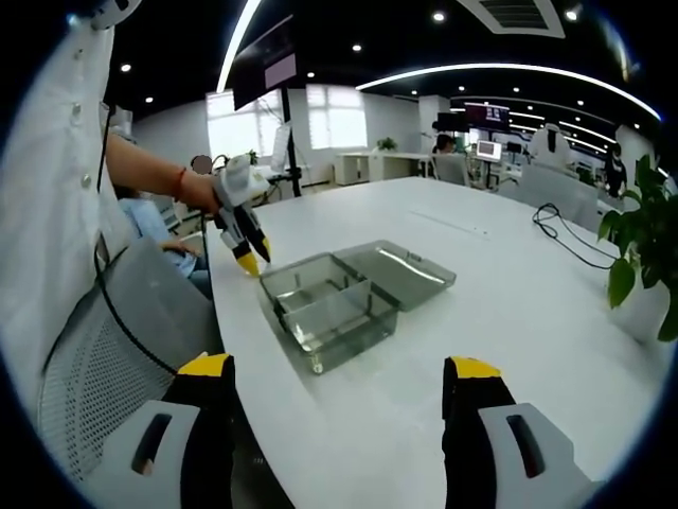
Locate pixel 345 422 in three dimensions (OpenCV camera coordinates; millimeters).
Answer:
(6, 143, 159)

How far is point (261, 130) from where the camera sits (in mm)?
4217

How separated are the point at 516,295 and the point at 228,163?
490mm

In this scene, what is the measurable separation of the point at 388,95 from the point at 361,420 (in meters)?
7.035

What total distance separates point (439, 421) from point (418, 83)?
6.311 metres

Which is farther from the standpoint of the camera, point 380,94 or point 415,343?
point 380,94

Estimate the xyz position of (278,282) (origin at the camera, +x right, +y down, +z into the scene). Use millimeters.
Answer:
(-88, 33, 312)

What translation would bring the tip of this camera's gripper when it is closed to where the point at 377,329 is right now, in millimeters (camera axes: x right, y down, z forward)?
(35, 9, 93)

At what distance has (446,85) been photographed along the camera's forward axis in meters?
3.828

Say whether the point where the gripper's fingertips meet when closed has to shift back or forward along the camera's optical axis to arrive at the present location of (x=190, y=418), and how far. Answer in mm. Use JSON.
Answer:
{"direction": "back", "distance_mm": 70}

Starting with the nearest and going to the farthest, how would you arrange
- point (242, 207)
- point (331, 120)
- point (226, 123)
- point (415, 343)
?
point (415, 343)
point (242, 207)
point (226, 123)
point (331, 120)

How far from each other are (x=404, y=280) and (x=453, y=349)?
12.2 centimetres

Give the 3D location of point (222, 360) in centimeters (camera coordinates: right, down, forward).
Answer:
(-6.4, 5.5, 10.3)

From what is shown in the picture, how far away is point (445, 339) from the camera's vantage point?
0.754ft

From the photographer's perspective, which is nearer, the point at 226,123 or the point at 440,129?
the point at 440,129

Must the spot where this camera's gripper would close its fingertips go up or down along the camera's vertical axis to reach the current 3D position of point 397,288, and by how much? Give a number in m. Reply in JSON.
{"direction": "up", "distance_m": 0.023}

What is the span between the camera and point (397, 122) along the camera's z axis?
18.233 feet

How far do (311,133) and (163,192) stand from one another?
5.274m

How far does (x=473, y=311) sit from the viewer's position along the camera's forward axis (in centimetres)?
26.3

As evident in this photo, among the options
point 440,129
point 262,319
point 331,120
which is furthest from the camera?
point 331,120

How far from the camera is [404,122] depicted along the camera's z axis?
5.608 meters

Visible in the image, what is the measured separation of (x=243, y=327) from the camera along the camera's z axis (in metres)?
0.274

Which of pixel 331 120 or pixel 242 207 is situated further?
pixel 331 120

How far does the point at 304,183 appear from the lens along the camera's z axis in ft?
16.568

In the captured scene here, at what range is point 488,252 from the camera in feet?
1.293

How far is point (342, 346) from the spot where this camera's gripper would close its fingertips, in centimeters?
7.6

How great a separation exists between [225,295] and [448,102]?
22.064 feet
